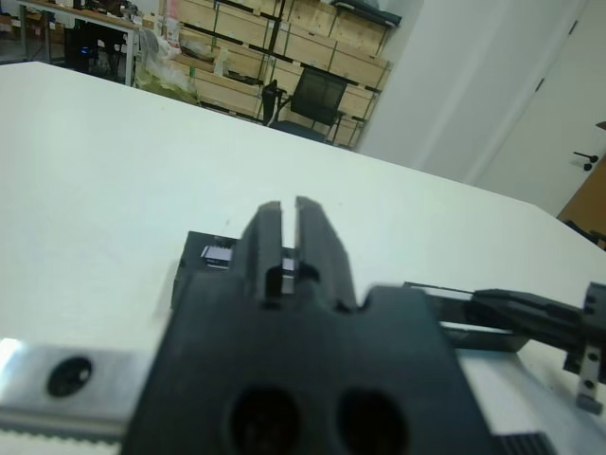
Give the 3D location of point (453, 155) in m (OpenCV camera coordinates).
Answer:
(1.644, -0.735, 2.791)

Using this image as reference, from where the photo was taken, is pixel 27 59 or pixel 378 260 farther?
pixel 27 59

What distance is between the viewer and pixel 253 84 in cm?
283.4

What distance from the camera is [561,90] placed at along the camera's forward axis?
6.940 feet

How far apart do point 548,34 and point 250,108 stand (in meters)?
2.648

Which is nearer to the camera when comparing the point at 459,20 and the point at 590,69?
the point at 590,69

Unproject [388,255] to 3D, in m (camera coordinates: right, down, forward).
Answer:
(0.117, 0.031, 0.328)

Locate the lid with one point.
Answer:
(199, 270)

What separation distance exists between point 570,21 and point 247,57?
2822 millimetres

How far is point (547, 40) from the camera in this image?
221.8 cm

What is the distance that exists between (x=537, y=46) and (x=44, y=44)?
4.852 metres

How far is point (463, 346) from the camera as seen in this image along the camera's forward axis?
22.9cm

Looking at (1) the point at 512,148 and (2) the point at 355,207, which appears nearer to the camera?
(2) the point at 355,207

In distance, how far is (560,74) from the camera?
7.089ft

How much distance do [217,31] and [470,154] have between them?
2794mm

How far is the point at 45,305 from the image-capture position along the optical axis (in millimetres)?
161

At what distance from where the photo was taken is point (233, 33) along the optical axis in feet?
9.135

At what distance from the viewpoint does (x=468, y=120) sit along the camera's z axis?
262.2cm
